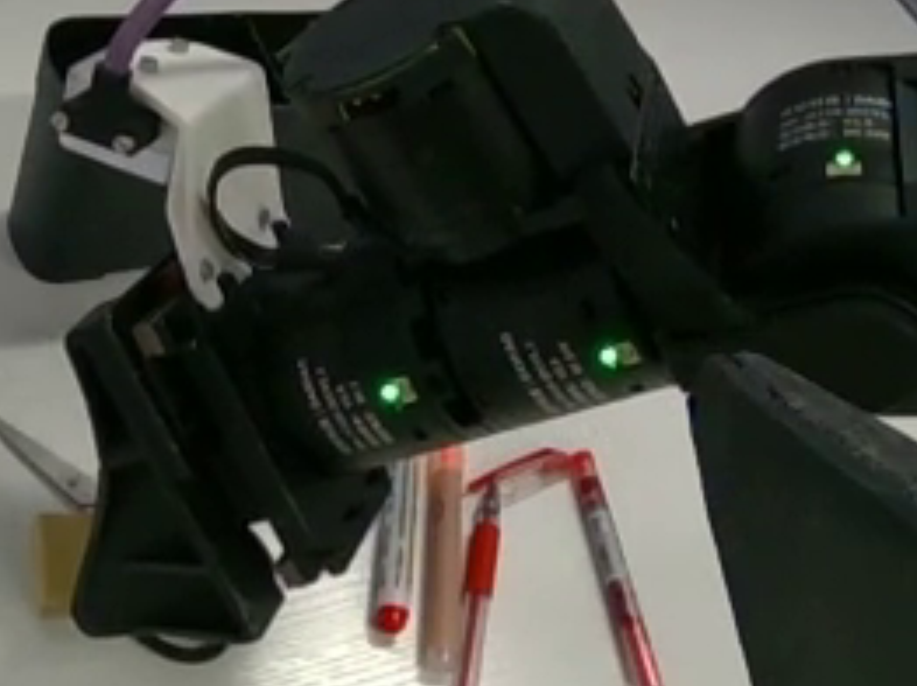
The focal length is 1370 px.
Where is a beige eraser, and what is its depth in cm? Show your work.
Pixel: (54, 575)
Edge pixels: (61, 512), (61, 614)
Size in the image = 614 - 512 = 102 px
Actual size ~ 3.4 cm
Depth = focal length * actual size / size in the image = 1370 * 3.4 / 102 = 45.7 cm
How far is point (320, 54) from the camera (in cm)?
30.8
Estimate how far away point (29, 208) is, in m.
0.509
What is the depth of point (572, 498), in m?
0.547
